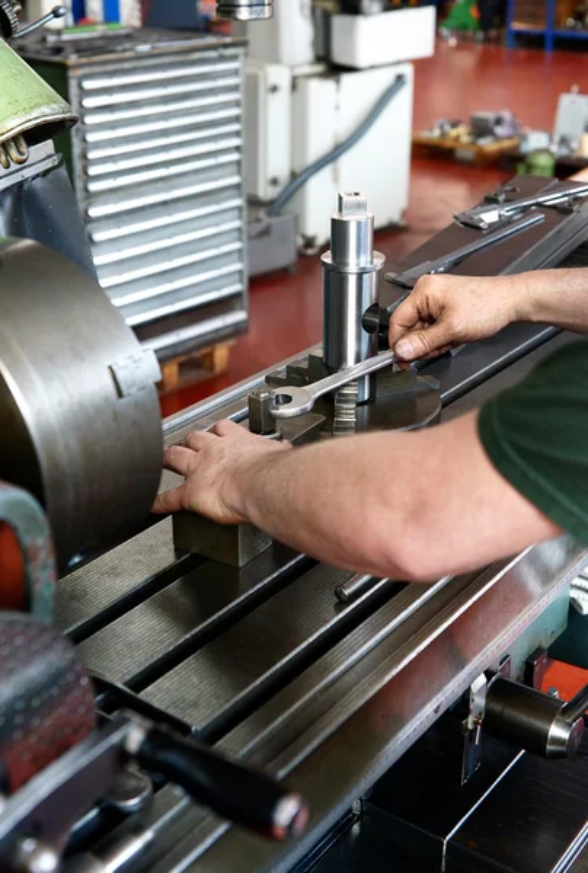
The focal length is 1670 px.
<question>How do the cylindrical metal part at column 350, row 288 and the black rubber handle grip compare, which is closer to the camera?</question>
<answer>It's the black rubber handle grip.</answer>
<question>How do the surface at column 56, row 221 and the surface at column 211, row 495 compare, which is closer to the camera?</question>
<answer>It's the surface at column 211, row 495.</answer>
<question>please estimate depth for the wrench at column 325, row 386
Answer in metres.</question>
<answer>I'd say 1.61 m.</answer>
<question>Report the point-to-point distance between the wrench at column 325, row 386 and the black rubber handle grip at column 224, row 784. Answer in metres.</question>
<answer>0.54 m</answer>
<question>How far off is the surface at column 339, row 349 from whoever took this picture? Answer in metres.</question>
<answer>Approximately 1.65 m.</answer>
